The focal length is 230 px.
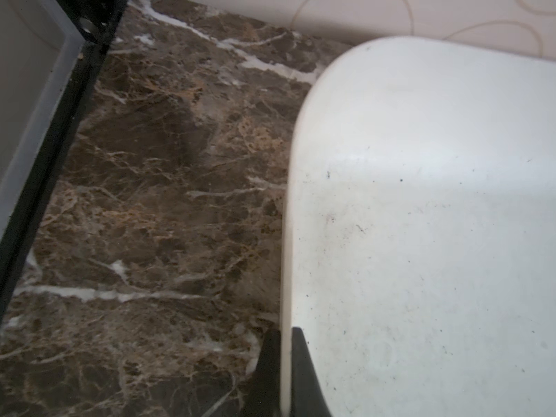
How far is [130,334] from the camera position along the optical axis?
0.126 meters

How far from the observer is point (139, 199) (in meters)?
0.141

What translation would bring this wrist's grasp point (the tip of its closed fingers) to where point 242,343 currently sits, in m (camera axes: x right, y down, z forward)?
(-0.021, 0.020, 0.037)

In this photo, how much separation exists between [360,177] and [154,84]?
14.7cm

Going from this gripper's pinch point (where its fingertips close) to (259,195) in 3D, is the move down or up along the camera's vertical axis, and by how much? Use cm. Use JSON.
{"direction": "up", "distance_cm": 5.9}

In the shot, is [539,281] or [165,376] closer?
[165,376]

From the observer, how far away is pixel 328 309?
133mm

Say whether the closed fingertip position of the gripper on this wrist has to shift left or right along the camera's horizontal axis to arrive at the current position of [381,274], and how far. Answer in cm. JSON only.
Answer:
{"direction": "right", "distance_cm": 6.1}

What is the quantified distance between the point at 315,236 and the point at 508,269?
0.128 meters

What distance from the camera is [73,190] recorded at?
13.8cm

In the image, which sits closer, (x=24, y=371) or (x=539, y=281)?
(x=24, y=371)

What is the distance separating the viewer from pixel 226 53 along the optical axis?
168mm

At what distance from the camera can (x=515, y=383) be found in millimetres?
134

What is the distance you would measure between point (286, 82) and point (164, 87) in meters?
0.083

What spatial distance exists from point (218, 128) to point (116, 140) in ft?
0.202

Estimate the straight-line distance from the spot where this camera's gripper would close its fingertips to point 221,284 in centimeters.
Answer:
5.5

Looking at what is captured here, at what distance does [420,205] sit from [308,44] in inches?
5.41

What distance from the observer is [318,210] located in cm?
14.4

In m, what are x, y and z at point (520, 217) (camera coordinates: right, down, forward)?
(0.164, 0.005, 0.154)

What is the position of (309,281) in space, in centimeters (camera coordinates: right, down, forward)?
(1.8, 3.9, 13.5)

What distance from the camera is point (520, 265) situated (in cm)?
14.8

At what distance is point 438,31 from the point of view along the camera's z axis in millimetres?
177

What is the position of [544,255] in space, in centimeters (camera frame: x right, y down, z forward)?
(17.7, 2.9, 15.1)

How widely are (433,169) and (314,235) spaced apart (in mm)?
91
